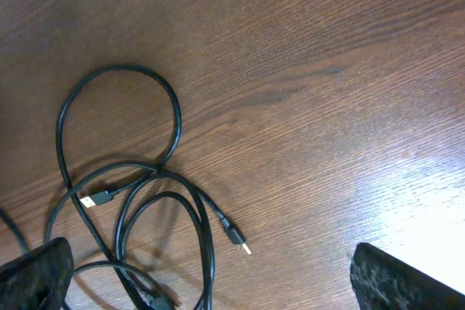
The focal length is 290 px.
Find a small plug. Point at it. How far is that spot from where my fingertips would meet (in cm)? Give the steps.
Where the fingertips would meet: pixel (213, 256), depth ≈ 9.5 cm
Small plug: pixel (232, 231), depth ≈ 26.3 cm
Forward = object depth - fingertip depth = 26.3 - 9.5 = 16.8 cm
Right of the fingertips ≈ 1.7 cm
Down from the fingertips ≈ 4.0 cm
Straight-line distance = √(forward² + right² + down²) = √(16.8² + 1.7² + 4.0²) = 17.4 cm
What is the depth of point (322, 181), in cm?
24.6
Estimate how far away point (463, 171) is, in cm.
22.5
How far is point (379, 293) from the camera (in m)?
0.080
